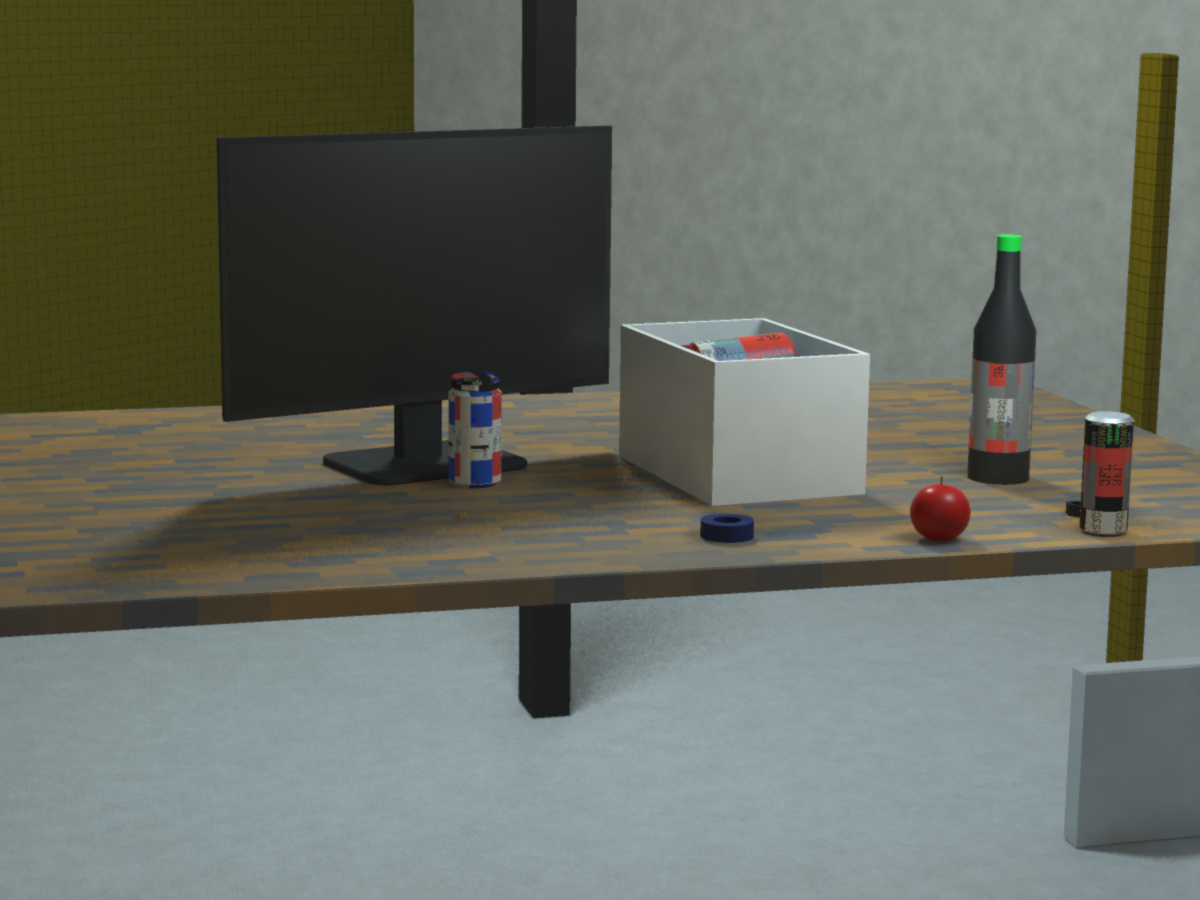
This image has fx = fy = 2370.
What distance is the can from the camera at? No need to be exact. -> Judging by eye, the can is 2.6 meters from the camera.
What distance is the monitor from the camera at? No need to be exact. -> Judging by eye, the monitor is 2.9 meters from the camera.
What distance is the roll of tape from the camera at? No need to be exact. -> Judging by eye, the roll of tape is 2.6 meters from the camera.
